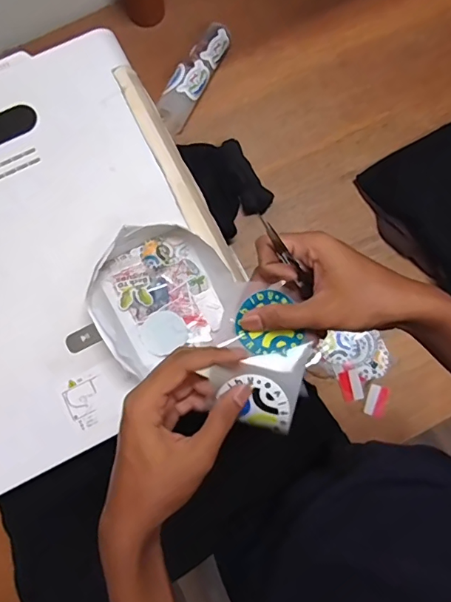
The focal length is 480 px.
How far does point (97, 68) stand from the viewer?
2.118 feet

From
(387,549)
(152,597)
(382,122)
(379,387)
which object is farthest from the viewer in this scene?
(382,122)

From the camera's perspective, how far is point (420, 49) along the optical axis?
2.723 ft

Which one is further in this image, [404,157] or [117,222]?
[404,157]

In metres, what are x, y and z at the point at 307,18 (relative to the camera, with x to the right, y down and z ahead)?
(0.145, -0.498, 0.847)

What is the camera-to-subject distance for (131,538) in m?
0.34

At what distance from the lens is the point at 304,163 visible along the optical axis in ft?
2.67

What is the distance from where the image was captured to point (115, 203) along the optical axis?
624 millimetres

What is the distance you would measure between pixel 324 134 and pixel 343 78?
111 millimetres

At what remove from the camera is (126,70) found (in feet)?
2.13

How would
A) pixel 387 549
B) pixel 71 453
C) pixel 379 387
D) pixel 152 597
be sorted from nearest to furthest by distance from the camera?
pixel 152 597
pixel 387 549
pixel 71 453
pixel 379 387

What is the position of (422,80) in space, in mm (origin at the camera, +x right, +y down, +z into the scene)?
(341, -382, 833)

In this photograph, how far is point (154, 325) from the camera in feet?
1.91

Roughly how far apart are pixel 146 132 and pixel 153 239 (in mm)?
153

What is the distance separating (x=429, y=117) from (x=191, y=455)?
743 millimetres

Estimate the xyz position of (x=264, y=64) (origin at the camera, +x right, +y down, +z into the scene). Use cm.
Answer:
(6.7, -41.0, 83.6)

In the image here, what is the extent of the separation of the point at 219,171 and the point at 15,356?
16.16 inches

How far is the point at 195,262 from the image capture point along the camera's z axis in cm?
60.0

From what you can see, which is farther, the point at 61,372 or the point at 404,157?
the point at 404,157

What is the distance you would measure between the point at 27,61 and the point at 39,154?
0.468 feet

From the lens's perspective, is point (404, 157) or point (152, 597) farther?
point (404, 157)

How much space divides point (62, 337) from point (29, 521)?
28.6cm

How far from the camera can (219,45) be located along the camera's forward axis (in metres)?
0.81
